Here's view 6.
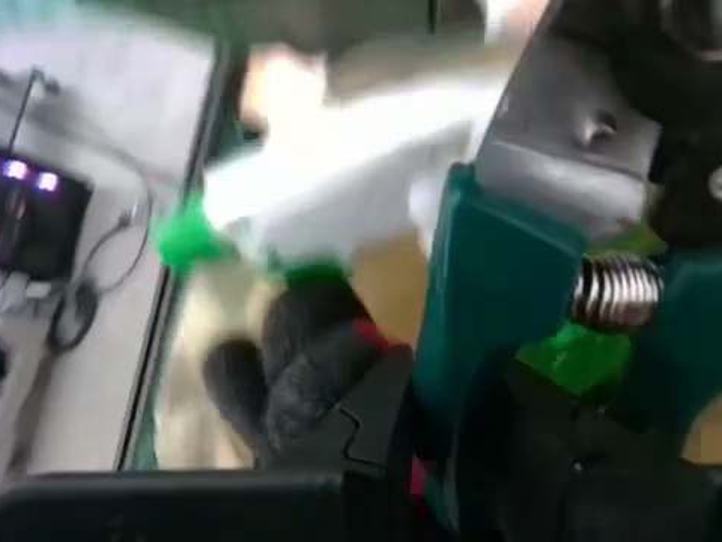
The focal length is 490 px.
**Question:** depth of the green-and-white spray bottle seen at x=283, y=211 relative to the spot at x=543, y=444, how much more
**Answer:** 4.6 centimetres

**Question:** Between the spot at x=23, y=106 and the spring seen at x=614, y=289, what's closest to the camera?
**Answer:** the spring seen at x=614, y=289

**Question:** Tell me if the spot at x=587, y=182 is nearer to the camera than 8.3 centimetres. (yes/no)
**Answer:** yes

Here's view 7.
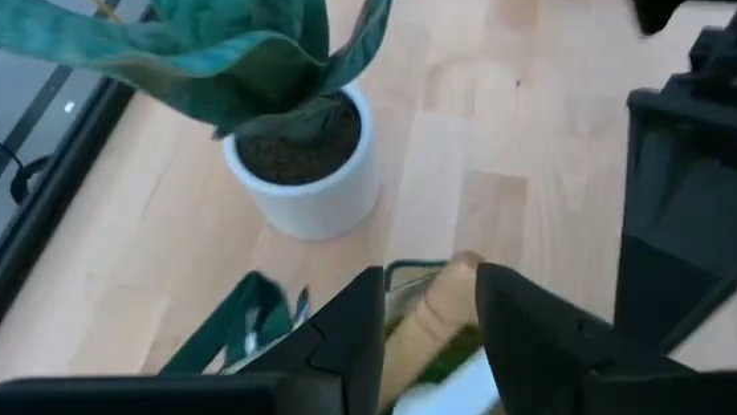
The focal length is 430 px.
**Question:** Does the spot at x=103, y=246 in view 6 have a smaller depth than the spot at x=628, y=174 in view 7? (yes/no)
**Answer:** no

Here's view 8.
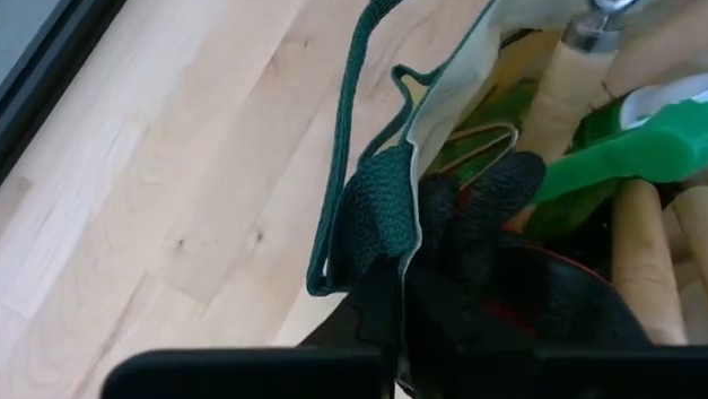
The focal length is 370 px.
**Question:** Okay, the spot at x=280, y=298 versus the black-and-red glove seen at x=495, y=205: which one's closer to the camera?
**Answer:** the black-and-red glove seen at x=495, y=205

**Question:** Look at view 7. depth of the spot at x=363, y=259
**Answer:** 31.1 centimetres

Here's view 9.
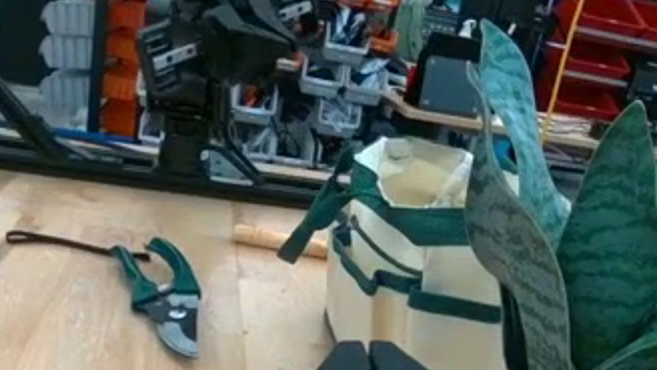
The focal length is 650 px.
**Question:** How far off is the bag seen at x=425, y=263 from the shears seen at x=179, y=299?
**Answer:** 20.1 centimetres

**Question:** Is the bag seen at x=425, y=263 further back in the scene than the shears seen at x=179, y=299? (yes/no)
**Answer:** no

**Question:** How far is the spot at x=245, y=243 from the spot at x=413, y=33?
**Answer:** 194.1 centimetres

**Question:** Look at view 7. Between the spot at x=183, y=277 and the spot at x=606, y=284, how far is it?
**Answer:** 30.0 centimetres

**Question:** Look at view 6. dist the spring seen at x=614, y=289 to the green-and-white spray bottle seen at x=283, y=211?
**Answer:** 6.9 centimetres

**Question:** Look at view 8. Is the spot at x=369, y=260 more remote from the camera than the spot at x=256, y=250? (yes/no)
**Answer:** no

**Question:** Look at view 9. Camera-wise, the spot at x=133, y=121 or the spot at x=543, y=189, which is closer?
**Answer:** the spot at x=543, y=189

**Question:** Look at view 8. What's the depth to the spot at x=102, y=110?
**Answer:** 24.8 centimetres

